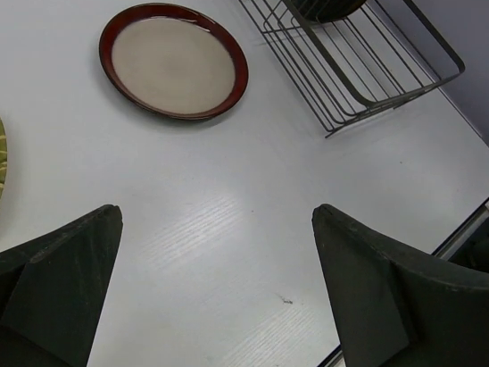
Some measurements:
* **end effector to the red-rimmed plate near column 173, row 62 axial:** 34.3 centimeters
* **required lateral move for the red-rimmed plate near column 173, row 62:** left
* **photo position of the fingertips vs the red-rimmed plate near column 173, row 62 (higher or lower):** lower
